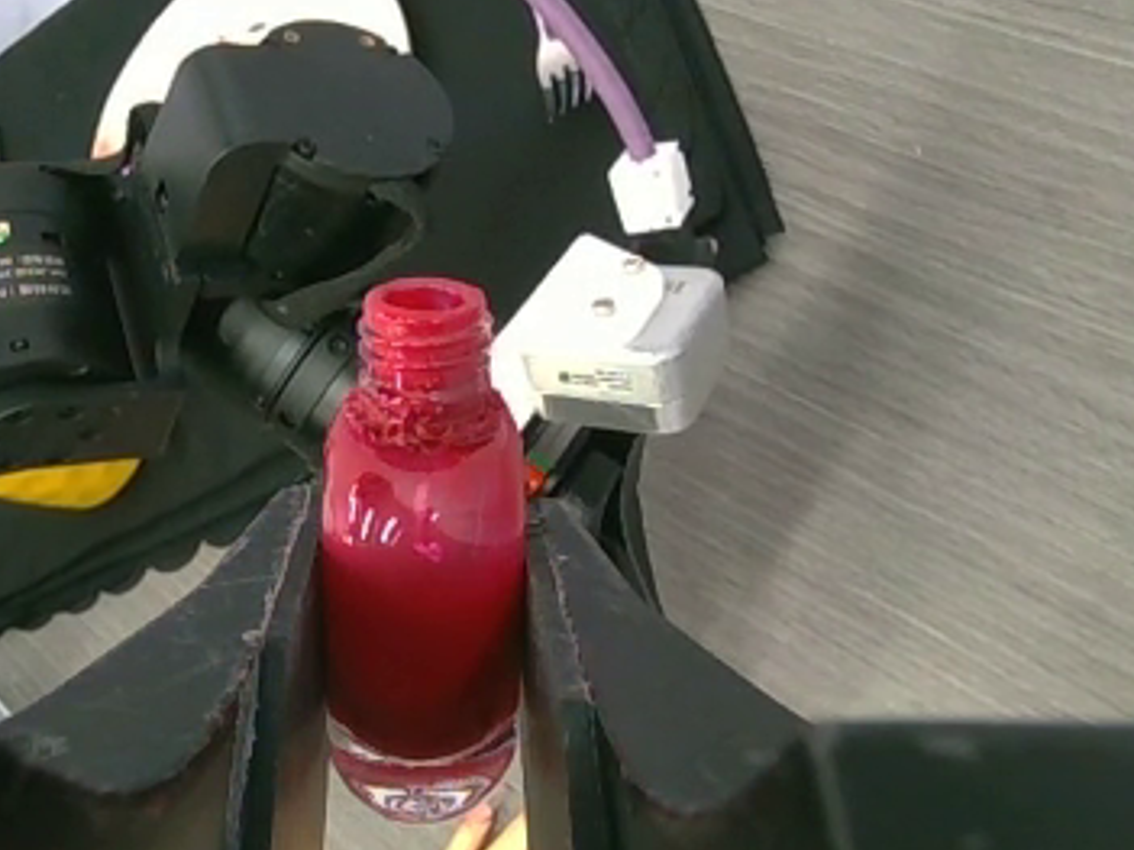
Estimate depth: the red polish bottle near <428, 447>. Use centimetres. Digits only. 11.6
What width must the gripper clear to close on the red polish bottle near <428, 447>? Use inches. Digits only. 0.7
